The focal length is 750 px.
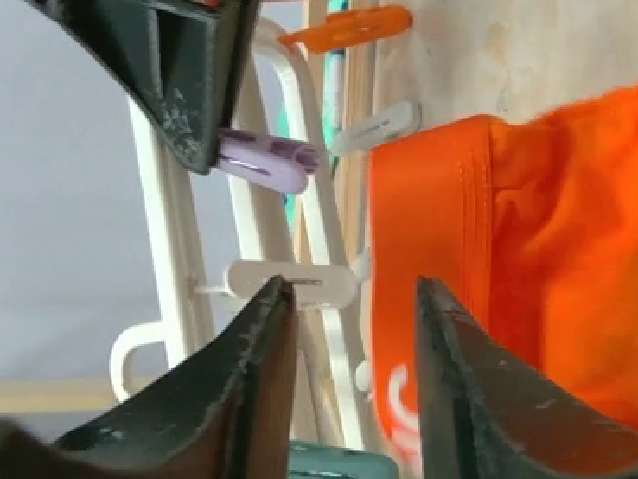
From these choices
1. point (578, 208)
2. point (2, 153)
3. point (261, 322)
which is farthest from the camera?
point (2, 153)

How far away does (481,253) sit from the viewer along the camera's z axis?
0.583 feet

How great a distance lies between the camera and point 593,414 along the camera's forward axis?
3.20 inches

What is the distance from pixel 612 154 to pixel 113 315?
2.065ft

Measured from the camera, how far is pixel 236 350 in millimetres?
105

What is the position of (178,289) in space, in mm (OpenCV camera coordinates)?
(-54, 19, 297)

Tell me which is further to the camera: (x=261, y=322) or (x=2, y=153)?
(x=2, y=153)

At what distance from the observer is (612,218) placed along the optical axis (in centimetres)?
16.6

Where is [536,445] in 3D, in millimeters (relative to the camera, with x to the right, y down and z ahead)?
(20, 19, 70)

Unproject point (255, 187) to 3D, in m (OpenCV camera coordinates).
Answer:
(-0.027, -0.023, 0.324)

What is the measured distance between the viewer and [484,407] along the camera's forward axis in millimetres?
84

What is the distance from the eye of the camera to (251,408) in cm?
8.9

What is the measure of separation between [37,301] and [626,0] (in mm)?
646

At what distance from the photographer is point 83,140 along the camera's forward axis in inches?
27.64

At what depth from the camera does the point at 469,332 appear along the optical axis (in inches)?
4.40

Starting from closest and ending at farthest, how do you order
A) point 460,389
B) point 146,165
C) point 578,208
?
point 460,389 < point 578,208 < point 146,165

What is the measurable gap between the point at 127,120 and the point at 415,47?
1.302 ft

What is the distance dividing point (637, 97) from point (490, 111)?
0.378 feet

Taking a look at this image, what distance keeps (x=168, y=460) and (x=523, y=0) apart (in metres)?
0.229

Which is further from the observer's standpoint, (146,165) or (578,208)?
(146,165)

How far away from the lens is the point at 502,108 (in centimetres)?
27.0

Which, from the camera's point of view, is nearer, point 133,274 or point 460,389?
point 460,389

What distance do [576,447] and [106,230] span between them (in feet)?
2.252
